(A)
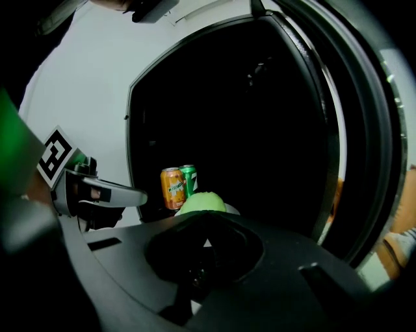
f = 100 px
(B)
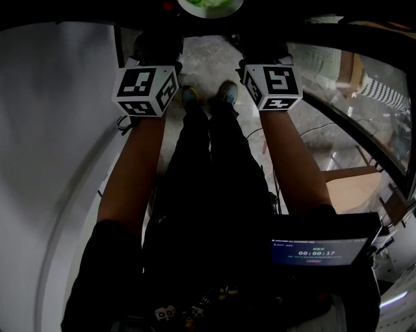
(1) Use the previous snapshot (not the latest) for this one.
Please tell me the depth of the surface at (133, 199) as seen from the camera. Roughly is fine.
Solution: 14 cm.
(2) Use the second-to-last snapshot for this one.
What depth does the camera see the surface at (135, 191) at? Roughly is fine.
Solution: 14 cm.
